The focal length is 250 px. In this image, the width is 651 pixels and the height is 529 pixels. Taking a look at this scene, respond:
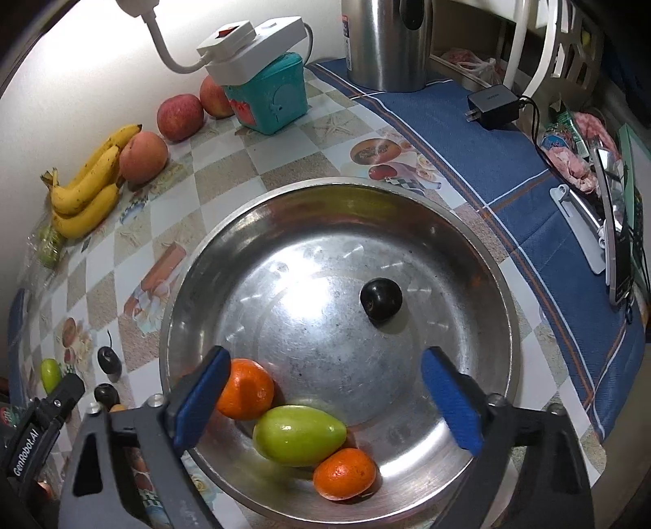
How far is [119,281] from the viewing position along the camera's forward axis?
0.665ft

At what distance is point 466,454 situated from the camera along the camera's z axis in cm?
10.1

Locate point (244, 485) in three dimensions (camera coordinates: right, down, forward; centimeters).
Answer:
(-4.9, 12.7, 10.9)

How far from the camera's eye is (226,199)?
0.216 meters

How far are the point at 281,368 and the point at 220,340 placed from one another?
1.98 inches

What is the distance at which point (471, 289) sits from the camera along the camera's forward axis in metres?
0.146

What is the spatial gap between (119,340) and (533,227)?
1.377 ft

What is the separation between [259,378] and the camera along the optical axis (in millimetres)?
133

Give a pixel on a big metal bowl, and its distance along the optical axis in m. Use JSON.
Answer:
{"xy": [477, 246], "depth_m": 0.139}

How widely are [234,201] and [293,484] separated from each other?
0.234 metres

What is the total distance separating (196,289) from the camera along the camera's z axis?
0.533ft

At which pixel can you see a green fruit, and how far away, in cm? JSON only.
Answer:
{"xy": [299, 436], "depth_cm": 11.3}

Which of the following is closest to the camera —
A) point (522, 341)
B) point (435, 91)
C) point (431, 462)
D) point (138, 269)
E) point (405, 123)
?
point (431, 462)

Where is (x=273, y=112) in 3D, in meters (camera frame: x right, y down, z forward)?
(-0.055, -0.181, 0.221)

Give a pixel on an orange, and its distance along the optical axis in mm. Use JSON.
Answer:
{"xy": [244, 389], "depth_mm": 126}

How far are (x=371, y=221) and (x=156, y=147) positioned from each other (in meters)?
0.280

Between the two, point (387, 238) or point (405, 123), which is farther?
point (405, 123)

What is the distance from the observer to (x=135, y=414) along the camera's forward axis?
0.055m

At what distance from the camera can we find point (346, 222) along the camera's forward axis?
0.183m

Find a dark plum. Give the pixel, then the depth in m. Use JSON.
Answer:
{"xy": [381, 299], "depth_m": 0.147}

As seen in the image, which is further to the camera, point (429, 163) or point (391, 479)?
point (429, 163)
